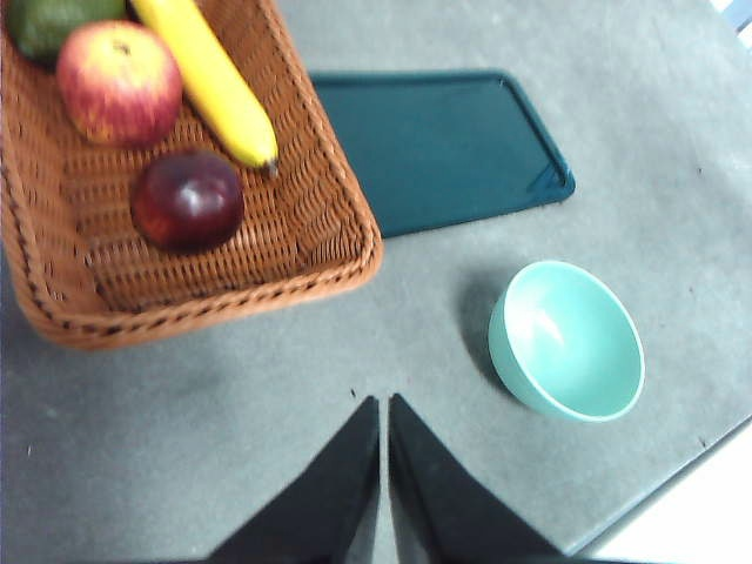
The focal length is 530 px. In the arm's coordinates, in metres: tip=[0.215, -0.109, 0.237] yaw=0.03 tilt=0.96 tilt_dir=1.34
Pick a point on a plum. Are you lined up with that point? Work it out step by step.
Plum: pixel (187, 200)
Spot straight below the gripper: (252, 532)
Gap right in the image ≈ -0.067 m
Gap up in the image ≈ 0.154 m
Image right, in the arm's axes = (cos(yaw), sin(yaw)) = (cos(0.03), sin(0.03)) = (1.000, 0.030)
Image up, in the arm's axes = (-sin(yaw), cos(yaw)) = (-0.030, 1.000)
Move = gap right * image right + gap up * image up = -0.067 * (1.000, 0.030) + 0.154 * (-0.030, 1.000) = (-0.072, 0.152) m
Goal = tip + move = (0.215, -0.109) + (-0.072, 0.152) = (0.143, 0.043) m
Distance to move = sqrt((-0.072)^2 + 0.152^2) = 0.168 m
Lined up (within 0.02 m)? 0.168 >= 0.02, so no
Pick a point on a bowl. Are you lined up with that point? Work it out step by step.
Bowl: pixel (569, 341)
Spot straight below the gripper: (252, 532)
Gap right in the image ≈ 0.239 m
Gap up in the image ≈ 0.154 m
Image right, in the arm's axes = (cos(yaw), sin(yaw)) = (cos(0.03), sin(0.03)) = (1.000, 0.030)
Image up, in the arm's axes = (-sin(yaw), cos(yaw)) = (-0.030, 1.000)
Move = gap right * image right + gap up * image up = 0.239 * (1.000, 0.030) + 0.154 * (-0.030, 1.000) = (0.234, 0.161) m
Goal = tip + move = (0.215, -0.109) + (0.234, 0.161) = (0.449, 0.052) m
Distance to move = sqrt(0.234^2 + 0.161^2) = 0.284 m
Lined up (within 0.02 m)? 0.284 >= 0.02, so no
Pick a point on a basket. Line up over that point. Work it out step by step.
Basket: pixel (341, 252)
Spot straight below the gripper: (252, 532)
Gap right in the image ≈ 0.027 m
Gap up in the image ≈ 0.159 m
Image right, in the arm's axes = (cos(yaw), sin(yaw)) = (cos(0.03), sin(0.03)) = (1.000, 0.030)
Image up, in the arm's axes = (-sin(yaw), cos(yaw)) = (-0.030, 1.000)
Move = gap right * image right + gap up * image up = 0.027 * (1.000, 0.030) + 0.159 * (-0.030, 1.000) = (0.022, 0.160) m
Goal = tip + move = (0.215, -0.109) + (0.022, 0.160) = (0.237, 0.051) m
Distance to move = sqrt(0.022^2 + 0.160^2) = 0.162 m
Already lined up (within 0.02 m)? 0.162 >= 0.02, so no
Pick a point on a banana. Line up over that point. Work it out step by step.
Banana: pixel (212, 75)
Spot straight below the gripper: (252, 532)
Gap right in the image ≈ -0.072 m
Gap up in the image ≈ 0.266 m
Image right, in the arm's axes = (cos(yaw), sin(yaw)) = (cos(0.03), sin(0.03)) = (1.000, 0.030)
Image up, in the arm's axes = (-sin(yaw), cos(yaw)) = (-0.030, 1.000)
Move = gap right * image right + gap up * image up = -0.072 * (1.000, 0.030) + 0.266 * (-0.030, 1.000) = (-0.080, 0.264) m
Goal = tip + move = (0.215, -0.109) + (-0.080, 0.264) = (0.135, 0.155) m
Distance to move = sqrt((-0.080)^2 + 0.264^2) = 0.276 m
Already lined up (within 0.02 m)? 0.276 >= 0.02, so no
